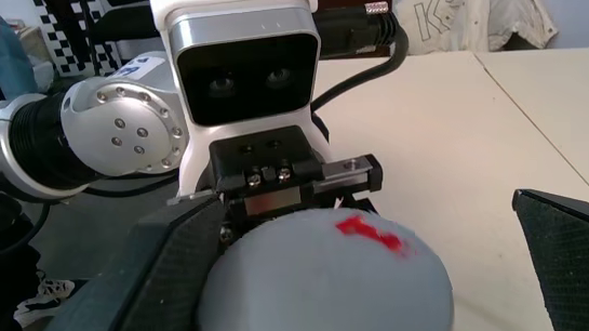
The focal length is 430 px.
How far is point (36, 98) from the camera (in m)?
0.275
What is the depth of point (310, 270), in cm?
8.6
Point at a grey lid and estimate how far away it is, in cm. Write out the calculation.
Pixel: (325, 320)
Endpoints: (199, 318), (452, 318)
Size in the image = 452 − 199 = 253 px
True size ≈ 4.8 cm
Depth = focal length × true size ÷ size in the image = 430 × 4.8 ÷ 253 = 8.2 cm
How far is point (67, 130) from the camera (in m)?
0.242
